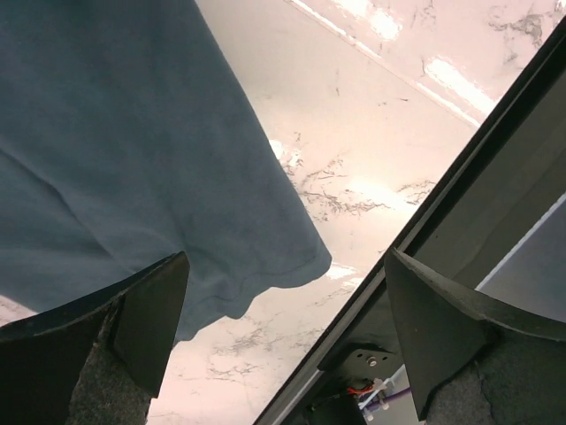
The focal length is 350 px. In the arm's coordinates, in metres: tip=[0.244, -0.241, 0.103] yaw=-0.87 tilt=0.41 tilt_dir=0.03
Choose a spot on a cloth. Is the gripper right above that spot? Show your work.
Cloth: at (138, 159)
Where the gripper would land: (247, 168)
Gap right in the picture ≈ -0.064 m
Gap up in the picture ≈ 0.014 m
Picture right, in the arm's axes = (cos(yaw), sin(yaw)) = (cos(-0.87), sin(-0.87)) = (0.645, -0.764)
Picture up, in the arm's axes = (-sin(yaw), cos(yaw)) = (0.764, 0.645)
Move = gap right × picture right + gap up × picture up = -0.064 × (0.645, -0.764) + 0.014 × (0.764, 0.645) = (-0.031, 0.058) m
Target = tip + move = (0.244, -0.241) + (-0.031, 0.058) = (0.213, -0.183) m
Length of the move = √((-0.031)² + 0.058²) = 0.066 m
Lined up (within 0.02 m)? 0.066 ≥ 0.02, so no
